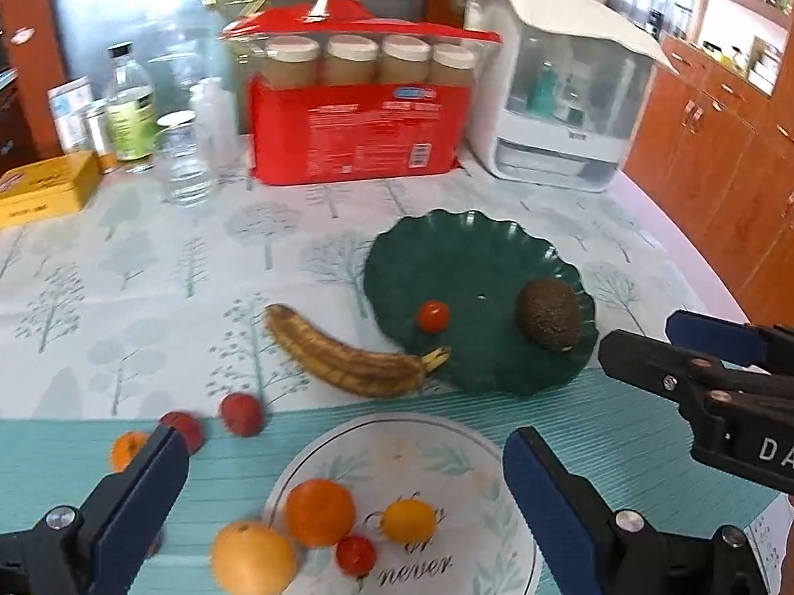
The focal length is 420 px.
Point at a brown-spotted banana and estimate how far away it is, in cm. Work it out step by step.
Location: (344, 356)
Endpoints: (268, 336), (427, 378)
Apparent size = sqrt((427 - 268)**2 + (378 - 336)**2) = 164 px
True size ~ 13.3 cm
Distance from the camera = focal length * true size / apparent size = 420 * 13.3 / 164 = 34.1 cm
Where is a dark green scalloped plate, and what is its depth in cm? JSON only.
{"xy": [479, 257], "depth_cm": 43.8}
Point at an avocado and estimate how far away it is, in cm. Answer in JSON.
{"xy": [550, 312], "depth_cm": 34.0}
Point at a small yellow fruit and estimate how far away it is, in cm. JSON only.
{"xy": [408, 520], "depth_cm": 24.6}
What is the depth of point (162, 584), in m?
0.225
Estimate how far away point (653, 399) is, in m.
0.334
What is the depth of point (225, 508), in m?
0.267
